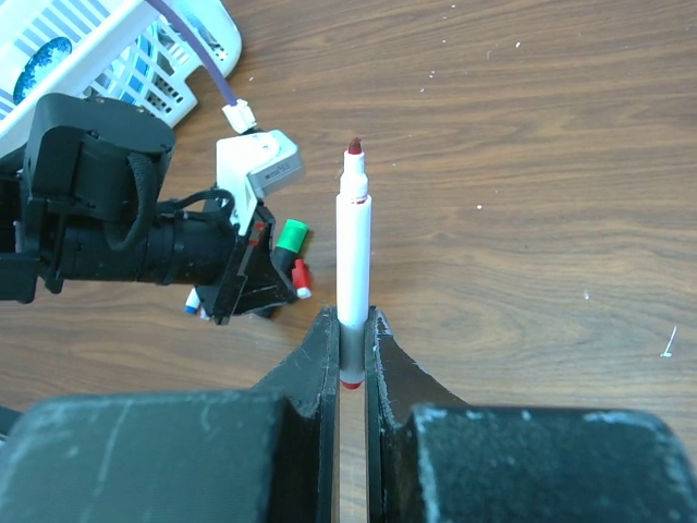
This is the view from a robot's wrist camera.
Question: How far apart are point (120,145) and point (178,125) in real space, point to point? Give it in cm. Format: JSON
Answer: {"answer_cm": 44}

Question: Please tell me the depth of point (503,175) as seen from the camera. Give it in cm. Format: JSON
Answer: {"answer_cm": 40}

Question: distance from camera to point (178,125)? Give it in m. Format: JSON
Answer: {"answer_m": 0.63}

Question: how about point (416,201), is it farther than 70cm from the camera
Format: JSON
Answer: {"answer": false}

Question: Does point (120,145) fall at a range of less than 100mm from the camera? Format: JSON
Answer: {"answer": false}

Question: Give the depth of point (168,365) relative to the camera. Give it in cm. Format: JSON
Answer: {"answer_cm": 47}

